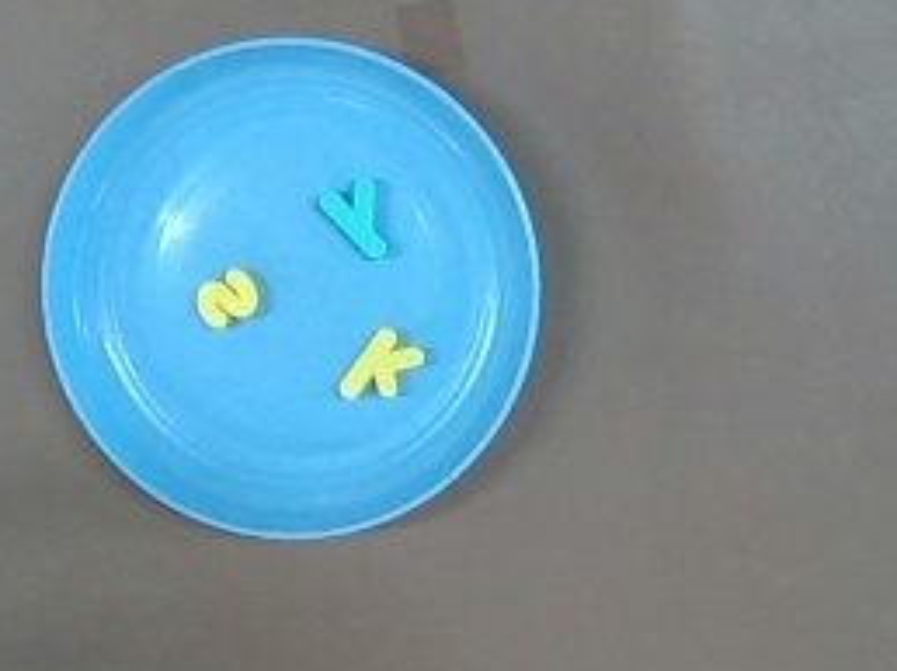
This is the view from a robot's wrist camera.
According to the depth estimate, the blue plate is 55 centimetres from the camera.
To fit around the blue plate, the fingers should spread 20 centimetres.
